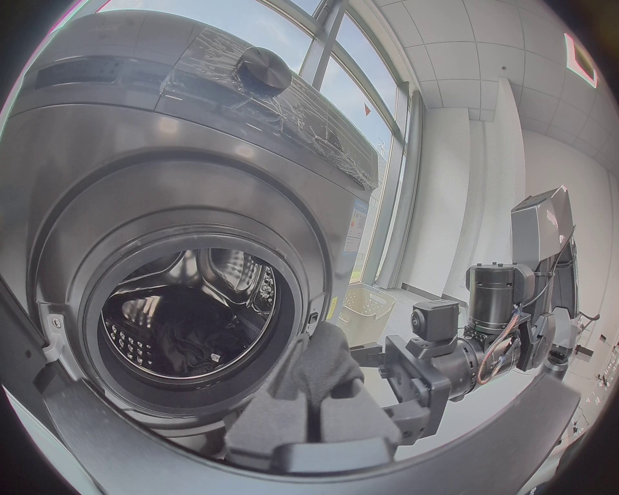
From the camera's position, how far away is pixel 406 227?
1910mm

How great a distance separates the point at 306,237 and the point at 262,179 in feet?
0.353

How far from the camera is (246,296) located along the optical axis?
1.834 ft

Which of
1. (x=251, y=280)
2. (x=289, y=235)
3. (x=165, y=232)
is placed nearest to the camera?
(x=165, y=232)

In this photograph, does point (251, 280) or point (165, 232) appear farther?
point (251, 280)

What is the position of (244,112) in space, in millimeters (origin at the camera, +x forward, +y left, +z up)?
(128, 62, 130)

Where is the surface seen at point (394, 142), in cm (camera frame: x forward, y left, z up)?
(174.0, -107.0, 131.3)

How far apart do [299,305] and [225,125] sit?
10.77 inches

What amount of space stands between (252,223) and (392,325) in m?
1.429

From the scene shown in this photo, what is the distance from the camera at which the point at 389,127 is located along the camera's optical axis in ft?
5.288

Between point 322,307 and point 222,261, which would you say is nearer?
point 322,307

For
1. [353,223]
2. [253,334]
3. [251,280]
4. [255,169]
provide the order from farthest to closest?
[251,280]
[253,334]
[353,223]
[255,169]

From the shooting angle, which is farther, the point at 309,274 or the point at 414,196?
the point at 414,196

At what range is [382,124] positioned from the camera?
151.3 cm

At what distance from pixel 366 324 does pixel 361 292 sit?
1.278ft

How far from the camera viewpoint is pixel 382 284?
6.729ft

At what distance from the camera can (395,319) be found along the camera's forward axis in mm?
1320

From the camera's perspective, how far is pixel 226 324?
1.409ft

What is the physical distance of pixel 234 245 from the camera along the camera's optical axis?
0.173 m

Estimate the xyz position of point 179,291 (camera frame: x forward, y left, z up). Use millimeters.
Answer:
(380, 352, -122)

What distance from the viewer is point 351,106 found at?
3.666ft

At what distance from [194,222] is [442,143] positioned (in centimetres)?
286.5

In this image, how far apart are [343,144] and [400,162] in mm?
2068
